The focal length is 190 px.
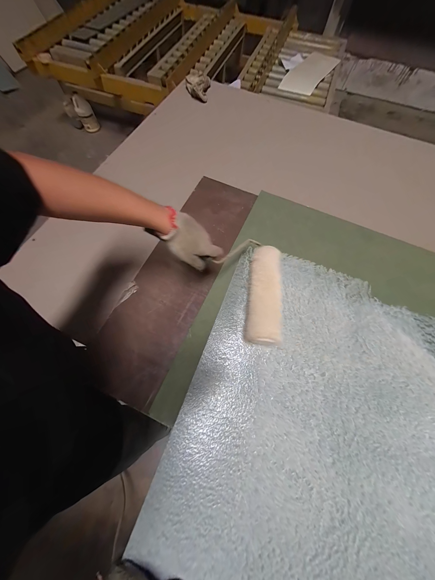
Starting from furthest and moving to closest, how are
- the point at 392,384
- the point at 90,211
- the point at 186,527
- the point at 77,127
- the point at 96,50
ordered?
the point at 77,127 → the point at 96,50 → the point at 392,384 → the point at 186,527 → the point at 90,211

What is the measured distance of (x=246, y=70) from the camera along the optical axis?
5.122ft

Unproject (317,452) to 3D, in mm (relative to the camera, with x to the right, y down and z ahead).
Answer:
(198, 321, 380)

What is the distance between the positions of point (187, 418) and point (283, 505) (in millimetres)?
227

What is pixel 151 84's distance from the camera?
1.46 meters

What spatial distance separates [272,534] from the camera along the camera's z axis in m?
0.34

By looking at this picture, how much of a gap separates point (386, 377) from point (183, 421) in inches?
18.03

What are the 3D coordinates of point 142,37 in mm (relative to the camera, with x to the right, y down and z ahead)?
(-647, -2180, 1661)

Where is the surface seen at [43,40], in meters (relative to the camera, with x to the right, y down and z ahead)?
(-1.410, -2.015, 1.555)

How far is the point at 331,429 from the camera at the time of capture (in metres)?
0.39

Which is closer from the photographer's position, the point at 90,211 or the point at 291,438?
the point at 90,211

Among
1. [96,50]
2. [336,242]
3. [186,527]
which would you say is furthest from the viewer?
[96,50]

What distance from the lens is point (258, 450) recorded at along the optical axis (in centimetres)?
37.9

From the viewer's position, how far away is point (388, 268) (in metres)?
0.53

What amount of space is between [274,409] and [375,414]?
0.707ft

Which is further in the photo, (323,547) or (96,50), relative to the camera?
(96,50)

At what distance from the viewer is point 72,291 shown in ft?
1.72

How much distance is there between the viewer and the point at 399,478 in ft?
1.21

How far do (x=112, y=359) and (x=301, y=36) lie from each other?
115.14 inches

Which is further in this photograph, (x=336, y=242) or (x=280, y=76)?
(x=280, y=76)

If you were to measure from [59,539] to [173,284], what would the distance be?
1.34 metres

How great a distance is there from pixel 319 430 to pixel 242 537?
0.23m

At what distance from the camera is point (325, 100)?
4.840 feet
